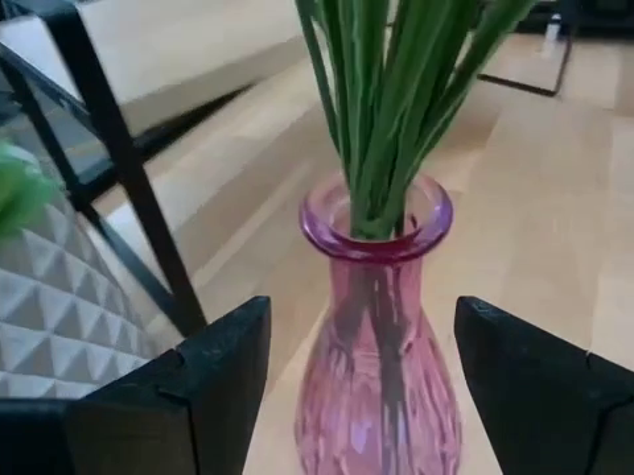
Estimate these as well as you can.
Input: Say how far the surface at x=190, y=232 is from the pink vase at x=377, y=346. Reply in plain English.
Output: The pink vase at x=377, y=346 lies at a distance from the surface at x=190, y=232 of about 241 millimetres.
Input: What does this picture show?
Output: A pink glass vase holding green stems stands between two black gripper fingers, with a textured white object and a black metal frame to the left and light wooden surfaces behind.
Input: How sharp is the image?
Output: Somewhat soft and slightly blurry.
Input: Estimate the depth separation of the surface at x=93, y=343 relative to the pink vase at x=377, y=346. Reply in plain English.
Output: The depth of the surface at x=93, y=343 minus the depth of the pink vase at x=377, y=346 comes out to 53 millimetres.
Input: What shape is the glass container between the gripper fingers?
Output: It has a rounded body that narrows to a neck and flares out into a round rim.
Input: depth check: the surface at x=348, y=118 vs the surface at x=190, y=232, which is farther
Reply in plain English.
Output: Of the surface at x=348, y=118 and the surface at x=190, y=232, the more remote from the camera is the surface at x=190, y=232.
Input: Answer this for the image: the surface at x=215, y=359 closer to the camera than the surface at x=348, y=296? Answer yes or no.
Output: yes
